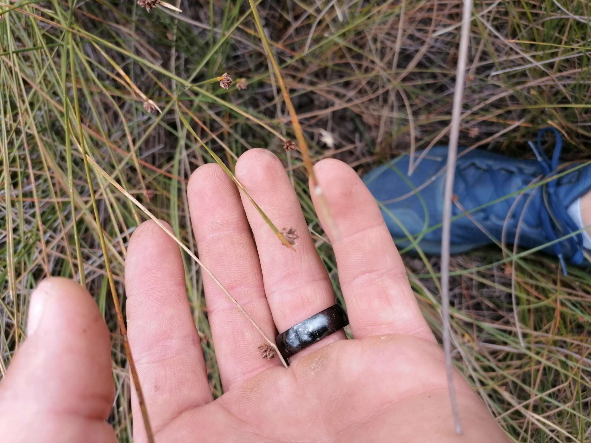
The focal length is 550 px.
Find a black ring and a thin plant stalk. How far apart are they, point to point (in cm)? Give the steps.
Black ring: pixel (311, 330), depth ≈ 16.7 cm
Thin plant stalk: pixel (191, 255), depth ≈ 14.9 cm
Difference in the image plane ≈ 4.0 cm
Depth difference = 16.7 − 14.9 = 1.8 cm
Straight-line distance = √(difference in the image plane² + depth difference²) = √(4.0² + 1.8²) = 4.4 cm
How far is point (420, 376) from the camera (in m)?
0.147
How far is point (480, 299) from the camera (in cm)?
23.1
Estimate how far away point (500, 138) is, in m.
0.237
